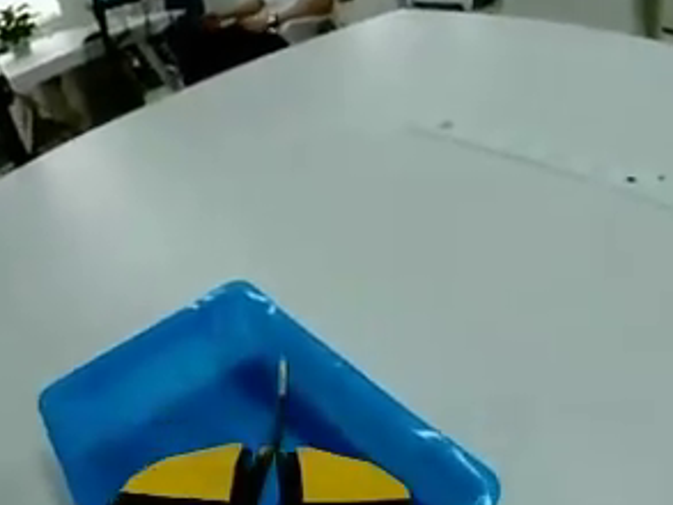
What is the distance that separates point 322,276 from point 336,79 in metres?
0.430

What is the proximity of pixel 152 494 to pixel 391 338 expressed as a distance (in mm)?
207

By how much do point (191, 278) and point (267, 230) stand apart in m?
0.073

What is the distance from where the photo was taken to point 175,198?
0.440 meters

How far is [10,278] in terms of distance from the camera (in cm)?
36.5

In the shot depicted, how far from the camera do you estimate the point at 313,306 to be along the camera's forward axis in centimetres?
30.2

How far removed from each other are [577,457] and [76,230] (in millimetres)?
440

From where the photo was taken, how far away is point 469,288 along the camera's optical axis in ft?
0.971

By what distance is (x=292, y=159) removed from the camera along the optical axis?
47.1 centimetres

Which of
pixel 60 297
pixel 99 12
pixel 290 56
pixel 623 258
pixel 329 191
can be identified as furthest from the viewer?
pixel 99 12

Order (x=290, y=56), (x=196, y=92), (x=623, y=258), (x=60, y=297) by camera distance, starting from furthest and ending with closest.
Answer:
(x=290, y=56) → (x=196, y=92) → (x=60, y=297) → (x=623, y=258)

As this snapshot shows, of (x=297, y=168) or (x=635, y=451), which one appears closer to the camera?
(x=635, y=451)

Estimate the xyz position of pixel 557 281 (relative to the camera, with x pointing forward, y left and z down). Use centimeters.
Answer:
(28.8, -14.1, 2.0)

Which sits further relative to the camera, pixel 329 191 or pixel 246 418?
pixel 329 191

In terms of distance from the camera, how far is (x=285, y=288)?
320 millimetres

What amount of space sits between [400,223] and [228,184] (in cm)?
17.8

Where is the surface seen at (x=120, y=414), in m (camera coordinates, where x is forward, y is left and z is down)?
(0.223, 0.107, 0.086)

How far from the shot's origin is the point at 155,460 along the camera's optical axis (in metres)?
0.216

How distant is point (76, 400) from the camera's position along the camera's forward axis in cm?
20.1

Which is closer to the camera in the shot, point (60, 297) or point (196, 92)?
point (60, 297)

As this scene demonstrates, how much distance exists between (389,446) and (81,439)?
0.471 feet

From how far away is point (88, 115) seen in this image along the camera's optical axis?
2.382m

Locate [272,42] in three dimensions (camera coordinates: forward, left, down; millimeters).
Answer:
(1942, 259, -902)
